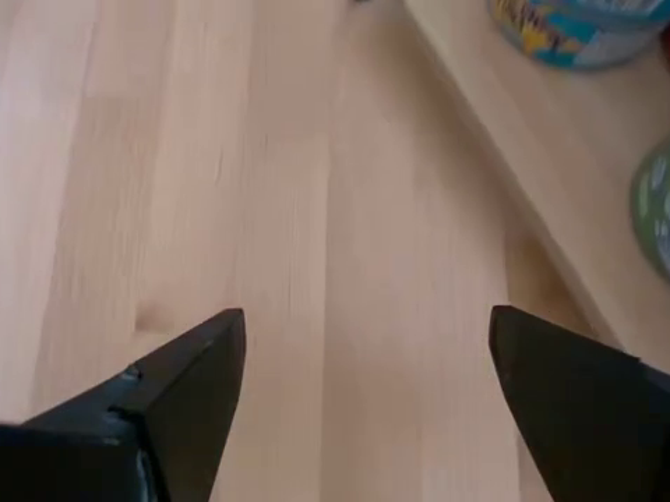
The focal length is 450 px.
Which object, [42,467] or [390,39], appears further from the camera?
[390,39]

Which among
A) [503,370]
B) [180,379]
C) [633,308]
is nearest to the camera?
[180,379]

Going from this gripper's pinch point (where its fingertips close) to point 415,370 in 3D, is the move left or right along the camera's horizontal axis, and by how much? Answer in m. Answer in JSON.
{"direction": "right", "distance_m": 0.031}

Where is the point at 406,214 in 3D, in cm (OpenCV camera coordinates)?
(3.7, -1.9, 24.1)

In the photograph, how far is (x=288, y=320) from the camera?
0.23 m

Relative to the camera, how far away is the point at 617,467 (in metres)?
0.07

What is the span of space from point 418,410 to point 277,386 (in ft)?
0.22

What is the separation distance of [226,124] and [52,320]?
0.14 metres

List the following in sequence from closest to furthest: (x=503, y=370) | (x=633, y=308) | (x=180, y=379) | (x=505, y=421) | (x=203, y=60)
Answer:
(x=180, y=379) → (x=503, y=370) → (x=633, y=308) → (x=505, y=421) → (x=203, y=60)

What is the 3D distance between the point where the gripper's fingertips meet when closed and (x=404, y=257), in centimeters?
13.0

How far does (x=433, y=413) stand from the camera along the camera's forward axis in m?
0.22

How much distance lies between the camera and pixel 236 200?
0.24 m

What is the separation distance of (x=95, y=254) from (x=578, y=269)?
230 mm

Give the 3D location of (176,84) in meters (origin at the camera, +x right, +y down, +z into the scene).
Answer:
(-0.090, -0.095, 0.256)

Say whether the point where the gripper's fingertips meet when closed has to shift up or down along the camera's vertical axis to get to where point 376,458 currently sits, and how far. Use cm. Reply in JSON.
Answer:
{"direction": "down", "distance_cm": 7.8}

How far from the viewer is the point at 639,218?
19.5 cm

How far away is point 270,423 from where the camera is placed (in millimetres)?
216

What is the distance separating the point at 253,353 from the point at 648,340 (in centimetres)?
17.3

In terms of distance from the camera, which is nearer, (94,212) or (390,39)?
(94,212)

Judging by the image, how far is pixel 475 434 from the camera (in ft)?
0.71

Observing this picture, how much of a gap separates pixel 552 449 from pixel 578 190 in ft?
0.49

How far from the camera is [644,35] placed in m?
0.19

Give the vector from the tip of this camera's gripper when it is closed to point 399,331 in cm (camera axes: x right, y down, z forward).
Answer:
(2.4, 2.1, 11.8)

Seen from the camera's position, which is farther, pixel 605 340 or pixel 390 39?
pixel 390 39

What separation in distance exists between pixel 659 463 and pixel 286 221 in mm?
195

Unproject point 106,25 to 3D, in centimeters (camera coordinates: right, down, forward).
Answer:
(-13.5, -13.3, 26.4)

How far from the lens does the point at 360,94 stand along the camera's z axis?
25.7cm
